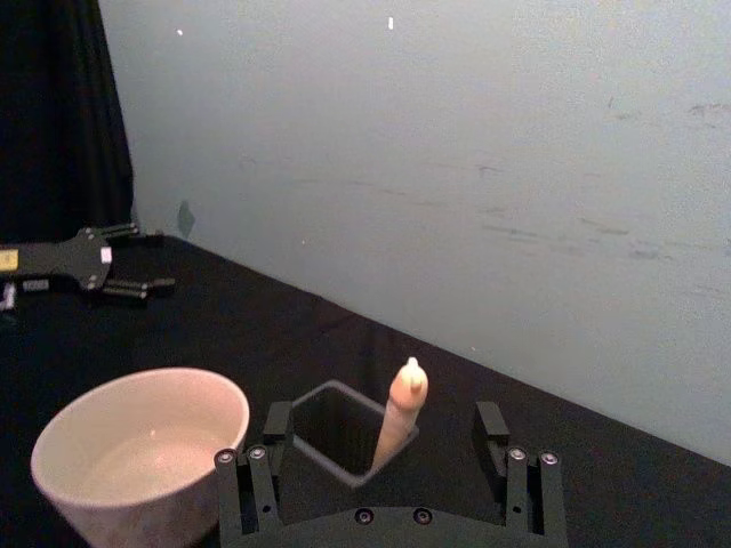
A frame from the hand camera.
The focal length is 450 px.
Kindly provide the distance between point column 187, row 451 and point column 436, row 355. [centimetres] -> 28.8 cm.
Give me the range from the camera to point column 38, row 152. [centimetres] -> 88.1 cm.
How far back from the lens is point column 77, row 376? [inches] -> 18.0 in.
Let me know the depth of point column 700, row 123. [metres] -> 0.337 m.
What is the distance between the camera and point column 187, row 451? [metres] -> 0.344 m.
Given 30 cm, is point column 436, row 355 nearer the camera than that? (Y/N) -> N.
